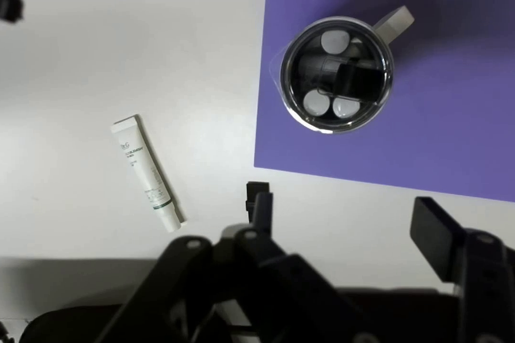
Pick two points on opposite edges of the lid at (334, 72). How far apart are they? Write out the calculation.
True span ≈ 8.2 cm
Opposite edges: (281, 72), (391, 72)
Apparent span = 391 − 281 = 110 px
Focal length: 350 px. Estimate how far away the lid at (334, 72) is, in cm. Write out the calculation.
Distance = focal length × true span / apparent span = 350 × 8.2 / 110 = 26.1 cm
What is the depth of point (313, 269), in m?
0.095
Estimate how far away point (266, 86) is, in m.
0.367
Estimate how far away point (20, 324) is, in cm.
55.4
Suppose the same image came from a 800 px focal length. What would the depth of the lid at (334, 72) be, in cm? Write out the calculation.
Distance = focal length × true span / apparent span = 800 × 8.2 / 110 = 59.6 cm
